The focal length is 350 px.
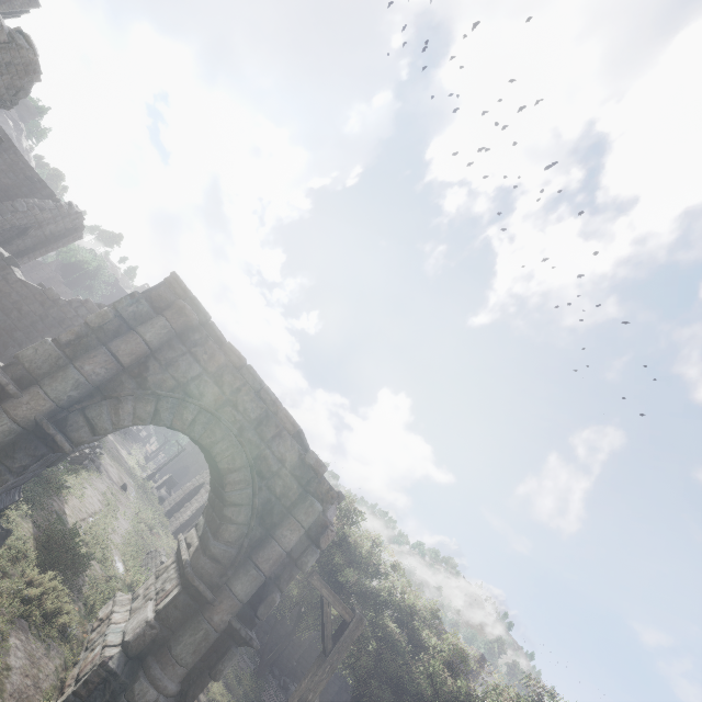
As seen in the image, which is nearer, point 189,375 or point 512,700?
point 189,375

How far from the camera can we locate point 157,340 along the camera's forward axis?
778 centimetres

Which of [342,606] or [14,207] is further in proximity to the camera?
[14,207]

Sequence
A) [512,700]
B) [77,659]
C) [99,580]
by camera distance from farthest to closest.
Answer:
[512,700]
[99,580]
[77,659]

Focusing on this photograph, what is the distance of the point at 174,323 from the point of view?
26.1ft

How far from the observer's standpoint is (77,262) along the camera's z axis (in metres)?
43.3

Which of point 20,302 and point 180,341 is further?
point 20,302

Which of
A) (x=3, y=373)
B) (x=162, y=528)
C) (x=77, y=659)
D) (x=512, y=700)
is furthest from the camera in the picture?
(x=162, y=528)

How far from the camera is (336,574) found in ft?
54.4

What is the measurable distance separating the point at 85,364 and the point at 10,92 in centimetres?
1371

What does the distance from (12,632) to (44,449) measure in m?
3.26

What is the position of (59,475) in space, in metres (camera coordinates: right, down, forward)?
(-10.44, 4.46, 12.59)

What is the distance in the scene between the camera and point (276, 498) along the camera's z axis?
338 inches

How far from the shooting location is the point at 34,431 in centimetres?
666

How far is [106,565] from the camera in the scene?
10.8m

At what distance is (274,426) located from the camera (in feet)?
29.2

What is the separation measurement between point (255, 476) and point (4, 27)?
16111 mm

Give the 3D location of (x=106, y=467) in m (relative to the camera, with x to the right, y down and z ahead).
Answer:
(-16.44, 7.87, 23.64)

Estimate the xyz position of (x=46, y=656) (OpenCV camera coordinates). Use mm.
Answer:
(-5715, 5735, 6590)

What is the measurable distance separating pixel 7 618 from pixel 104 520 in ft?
26.9

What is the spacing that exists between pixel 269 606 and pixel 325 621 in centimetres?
195

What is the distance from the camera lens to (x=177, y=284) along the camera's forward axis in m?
8.39

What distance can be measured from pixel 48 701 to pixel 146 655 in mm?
1450
